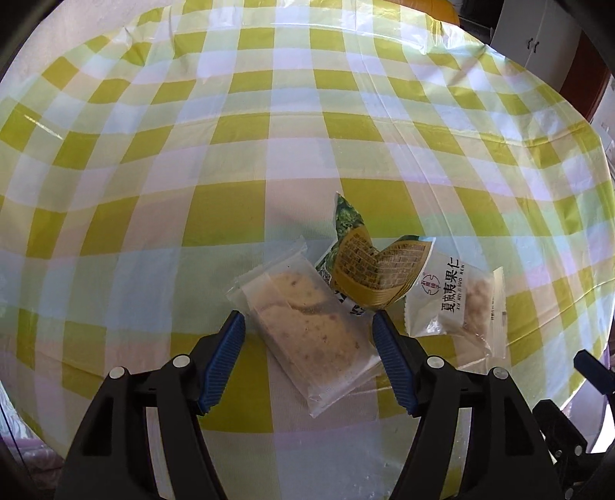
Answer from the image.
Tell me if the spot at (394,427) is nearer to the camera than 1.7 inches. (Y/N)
N
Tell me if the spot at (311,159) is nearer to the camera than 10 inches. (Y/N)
Y
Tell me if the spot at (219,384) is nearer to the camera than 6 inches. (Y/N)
Y
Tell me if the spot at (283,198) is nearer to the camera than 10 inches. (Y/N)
Y
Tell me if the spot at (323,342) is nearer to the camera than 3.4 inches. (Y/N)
N
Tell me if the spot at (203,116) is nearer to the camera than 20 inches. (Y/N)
Y
